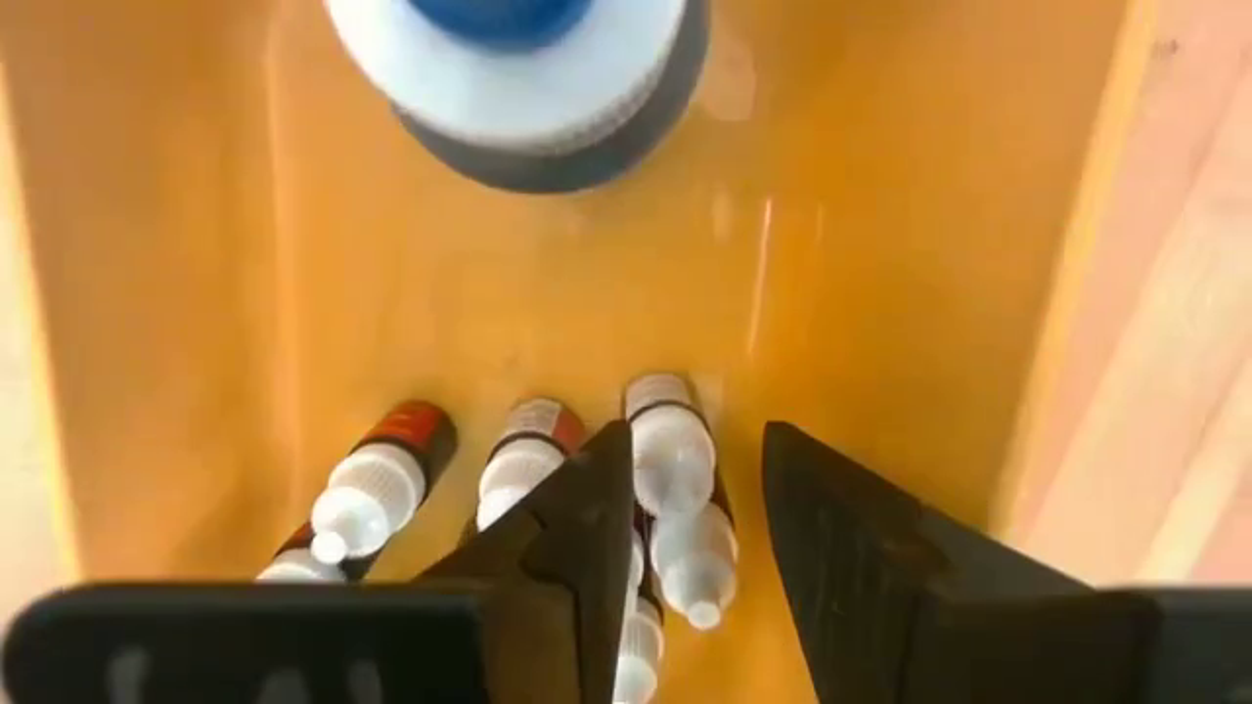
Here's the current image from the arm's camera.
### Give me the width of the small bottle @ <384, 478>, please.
About 0.7 inches across.

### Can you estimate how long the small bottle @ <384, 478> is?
I'd guess 1.6 inches.

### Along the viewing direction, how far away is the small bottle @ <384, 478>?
That's 4.8 inches.

